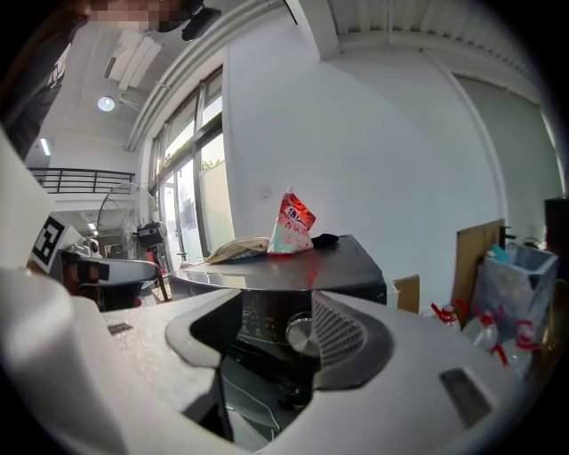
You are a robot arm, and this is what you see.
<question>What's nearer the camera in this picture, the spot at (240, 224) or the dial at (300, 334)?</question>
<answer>The dial at (300, 334), it seems.</answer>
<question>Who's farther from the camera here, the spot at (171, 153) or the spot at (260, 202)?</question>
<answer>Looks like the spot at (171, 153).</answer>
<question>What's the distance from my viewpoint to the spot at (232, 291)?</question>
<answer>That's 10.3 cm.</answer>
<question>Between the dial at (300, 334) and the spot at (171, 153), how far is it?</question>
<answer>Around 350.5 cm, point to point.</answer>
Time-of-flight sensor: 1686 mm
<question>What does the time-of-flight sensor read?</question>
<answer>The time-of-flight sensor reads 1686 mm.</answer>
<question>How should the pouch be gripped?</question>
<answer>Gently, without squeezing hard.</answer>
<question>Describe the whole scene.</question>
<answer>A gripper points at a dark, box-shaped appliance with a round knob, and a red and white pouch and some cloth lie on top of it. Tall windows and a fan are on the left, with a white wall behind. On the right are cardboard, a lined bin and some plastic bags with red ties.</answer>
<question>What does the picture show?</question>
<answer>A wide-angle view over gripper jaws shows a dark appliance with a knob on its front and a red and white pouch on top, in a bright room.</answer>
